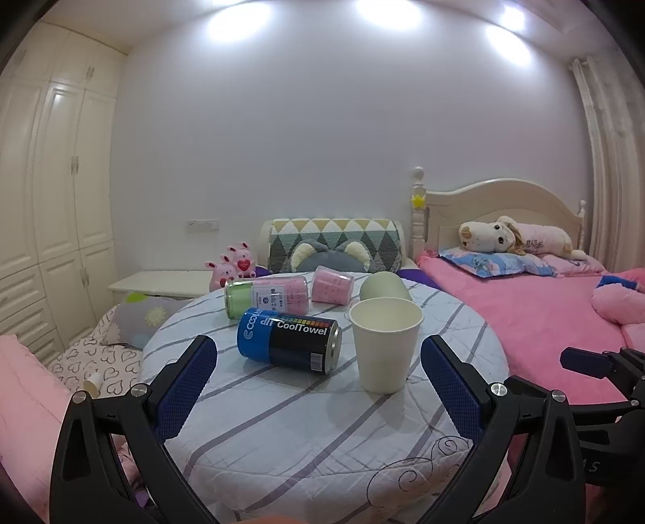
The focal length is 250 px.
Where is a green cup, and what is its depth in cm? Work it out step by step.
Location: (379, 284)
Opposite edges: (361, 286), (405, 286)
Apparent size = 405 − 361 = 44 px
Real size ≈ 6.8 cm
Distance = focal length × real size / apparent size = 250 × 6.8 / 44 = 38.6 cm
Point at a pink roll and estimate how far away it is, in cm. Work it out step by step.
Location: (332, 286)
Opposite edges: (313, 282), (352, 290)
Apparent size = √((352 − 313)² + (290 − 282)²) = 40 px
Real size ≈ 7.1 cm
Distance = focal length × real size / apparent size = 250 × 7.1 / 40 = 44.4 cm
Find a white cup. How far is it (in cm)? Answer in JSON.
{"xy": [386, 324], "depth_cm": 25.5}
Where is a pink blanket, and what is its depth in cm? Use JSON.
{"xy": [514, 306], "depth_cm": 66.8}
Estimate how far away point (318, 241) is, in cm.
120.5
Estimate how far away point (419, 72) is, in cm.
107.9
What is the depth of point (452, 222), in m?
1.29
